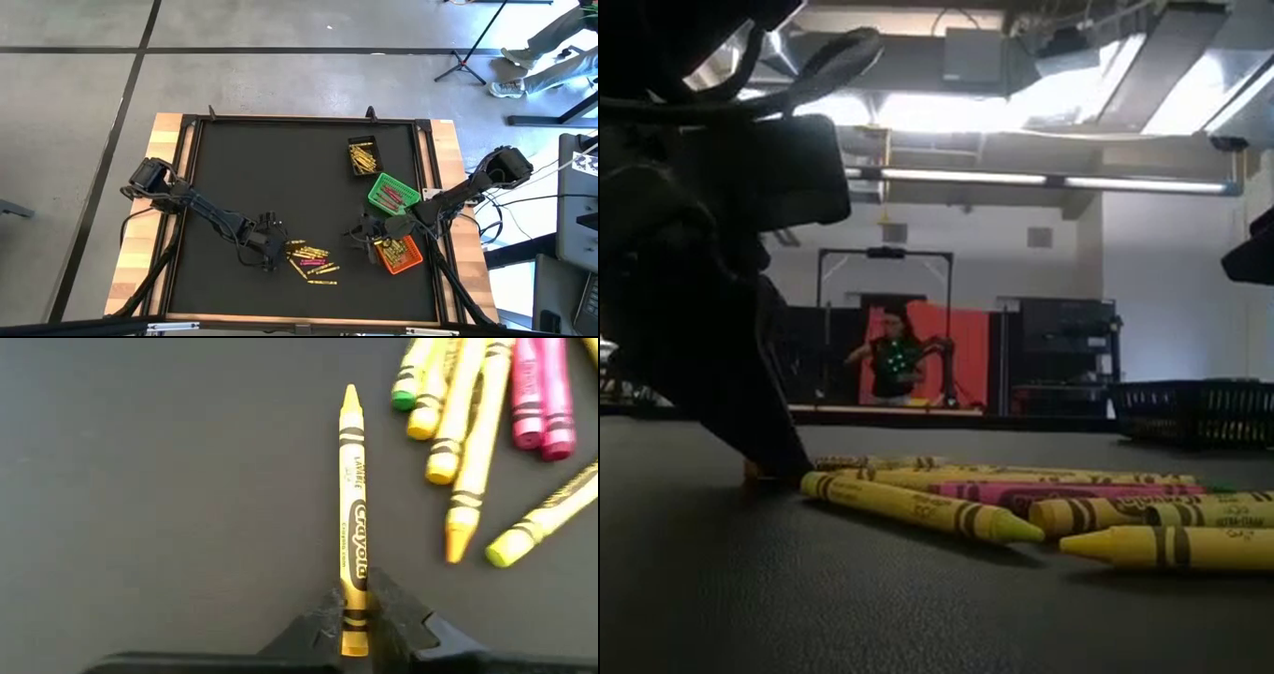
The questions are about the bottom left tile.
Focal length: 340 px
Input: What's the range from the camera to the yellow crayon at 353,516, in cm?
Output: 10.7 cm
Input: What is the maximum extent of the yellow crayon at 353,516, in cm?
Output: 9.4 cm
